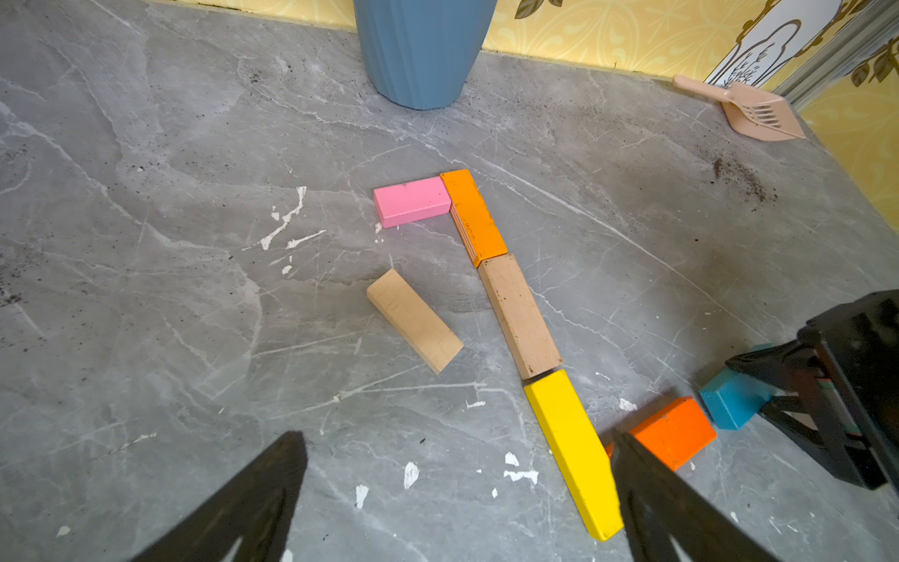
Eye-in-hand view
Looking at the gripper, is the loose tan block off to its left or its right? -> Left
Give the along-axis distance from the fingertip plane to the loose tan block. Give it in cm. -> 11.4 cm
